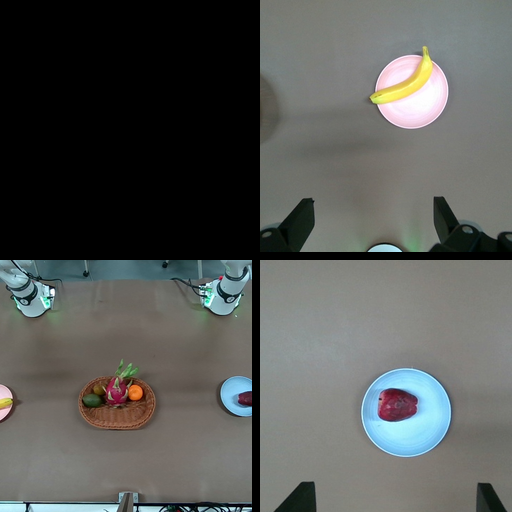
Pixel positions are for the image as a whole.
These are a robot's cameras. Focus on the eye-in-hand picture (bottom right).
Query: Quick check: width of the apple @ [397, 404] (mm)?
Result: 82 mm
Query: Guess how far the apple @ [397, 404] is from the lens. In mm, please.
Result: 565 mm
